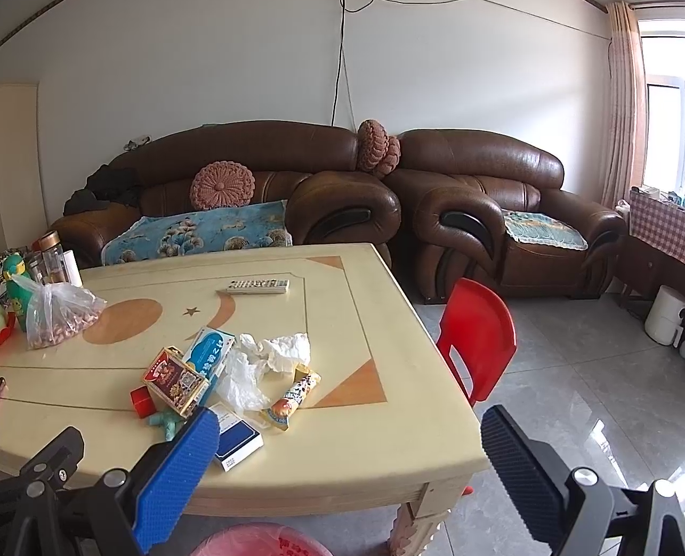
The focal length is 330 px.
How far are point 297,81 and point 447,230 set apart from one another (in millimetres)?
1405

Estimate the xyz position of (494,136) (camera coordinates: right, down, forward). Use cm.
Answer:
(104.6, -102.8, 197.6)

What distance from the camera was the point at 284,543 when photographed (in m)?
0.405

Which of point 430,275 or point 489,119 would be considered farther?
point 489,119

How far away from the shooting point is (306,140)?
1829 millimetres

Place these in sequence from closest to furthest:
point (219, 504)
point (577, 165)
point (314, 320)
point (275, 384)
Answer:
point (219, 504) < point (275, 384) < point (314, 320) < point (577, 165)

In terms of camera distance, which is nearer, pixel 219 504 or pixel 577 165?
pixel 219 504

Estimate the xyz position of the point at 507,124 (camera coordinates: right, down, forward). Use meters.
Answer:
(1.229, -1.212, 2.078)

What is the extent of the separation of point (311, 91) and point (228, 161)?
0.733m

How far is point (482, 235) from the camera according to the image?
1485 mm

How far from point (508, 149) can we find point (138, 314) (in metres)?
2.292

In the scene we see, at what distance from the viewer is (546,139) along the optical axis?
6.974ft

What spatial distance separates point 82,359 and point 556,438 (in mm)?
1312

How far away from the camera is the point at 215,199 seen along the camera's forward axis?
1649mm

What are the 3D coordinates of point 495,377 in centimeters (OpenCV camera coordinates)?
(29.4, 18.5, 55.8)

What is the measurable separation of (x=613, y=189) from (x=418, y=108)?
1867 mm

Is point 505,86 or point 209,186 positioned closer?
point 209,186

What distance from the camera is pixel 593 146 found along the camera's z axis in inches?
84.53

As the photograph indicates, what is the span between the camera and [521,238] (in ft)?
4.759

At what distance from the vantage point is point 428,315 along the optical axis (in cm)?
152.0

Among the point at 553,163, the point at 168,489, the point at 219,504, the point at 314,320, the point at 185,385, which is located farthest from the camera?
the point at 553,163

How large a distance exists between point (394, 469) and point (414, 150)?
1939mm

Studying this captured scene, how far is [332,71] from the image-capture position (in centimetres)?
187.7
